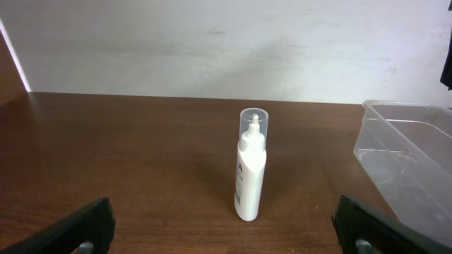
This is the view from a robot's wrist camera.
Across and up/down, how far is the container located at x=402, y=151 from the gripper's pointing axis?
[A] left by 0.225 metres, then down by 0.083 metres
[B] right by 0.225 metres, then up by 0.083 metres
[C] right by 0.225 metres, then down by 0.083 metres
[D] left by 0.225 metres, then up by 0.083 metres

[C]

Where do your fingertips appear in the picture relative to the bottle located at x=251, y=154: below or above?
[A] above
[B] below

[B]

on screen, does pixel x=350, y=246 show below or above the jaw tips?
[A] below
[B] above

[A]

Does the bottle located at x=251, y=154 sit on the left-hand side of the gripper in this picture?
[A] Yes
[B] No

[B]

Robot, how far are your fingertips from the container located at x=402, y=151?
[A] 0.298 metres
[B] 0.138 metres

[A]

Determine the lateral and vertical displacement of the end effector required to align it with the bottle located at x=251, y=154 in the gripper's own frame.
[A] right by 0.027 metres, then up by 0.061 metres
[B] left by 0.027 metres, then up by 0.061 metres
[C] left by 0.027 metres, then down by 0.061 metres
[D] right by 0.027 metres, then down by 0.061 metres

[D]

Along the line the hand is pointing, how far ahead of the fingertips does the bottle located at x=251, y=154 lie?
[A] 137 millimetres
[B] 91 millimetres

[A]

